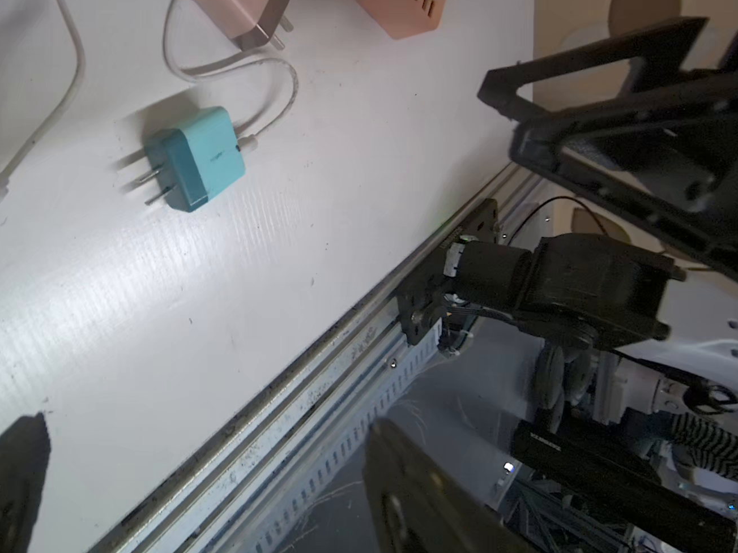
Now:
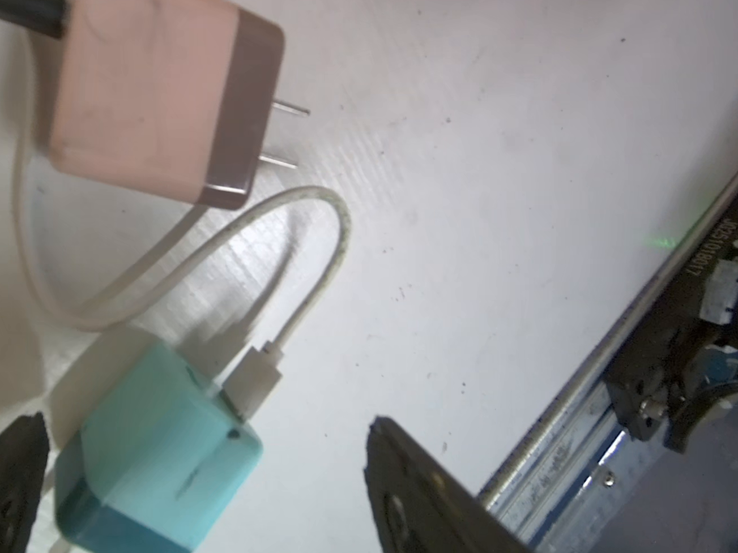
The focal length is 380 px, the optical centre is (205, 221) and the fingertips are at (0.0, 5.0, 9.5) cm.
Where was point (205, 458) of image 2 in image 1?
[225, 150]
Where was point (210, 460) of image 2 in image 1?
[226, 153]
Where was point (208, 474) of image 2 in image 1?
[224, 159]
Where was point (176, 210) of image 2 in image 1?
[228, 51]
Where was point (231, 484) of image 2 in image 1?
[232, 175]
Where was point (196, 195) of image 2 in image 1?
[253, 26]
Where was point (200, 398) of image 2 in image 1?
[229, 124]
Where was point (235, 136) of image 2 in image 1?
[271, 12]
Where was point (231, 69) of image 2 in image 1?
out of view
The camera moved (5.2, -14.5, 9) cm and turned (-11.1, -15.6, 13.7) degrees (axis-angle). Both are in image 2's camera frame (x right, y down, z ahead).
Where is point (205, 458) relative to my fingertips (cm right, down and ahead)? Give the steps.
Same point in image 1: (225, 150)
Lens distortion: small
Corrected for the turn = (225, 150) rotated by (11.1, 15.6, -13.7) degrees = (307, 48)
Disparity in y = 48 - 458 = -410 px
Pixels from centre = 48 - 221 = -173 px
Depth = (focal length · move down - pixels from centre · move ahead) / disparity = (380 · (-14.5) - (-173) · 9) / (-410) = (-5510 - (-1557)) / (-410) = -3953 / (-410) = 9.6 cm
Right of the camera ≈ 0.0 cm
Down from the camera ≈ 5.6 cm
From the fingertips = (right, down, depth) - fingertips = (0.0, 5.6, 9.6) - (0.0, 5.0, 9.5) = (0.0, 0.6, 0.1) cm
Would closing now pinch that exact spot? yes
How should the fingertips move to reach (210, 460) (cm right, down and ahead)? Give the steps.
Same point in image 1: (226, 153)
Lens distortion: small
Corrected for the turn = (226, 153) rotated by (11.1, 15.6, -13.7) degrees = (309, 51)
Disparity in y = 51 - 460 = -409 px
Pixels from centre = 51 - 221 = -170 px
Depth = (focal length · move down - pixels from centre · move ahead) / disparity = (380 · (-14.5) - (-170) · 9) / (-409) = (-5510 - (-1530)) / (-409) = -3980 / (-409) = 9.7 cm
Right of the camera ≈ 0.1 cm
Down from the camera ≈ 5.7 cm
From the fingertips = (right, down, depth) - fingertips = (0.1, 5.7, 9.7) - (0.0, 5.0, 9.5) = (0.1, 0.7, 0.2) cm
Would closing now pinch that exact spot? yes
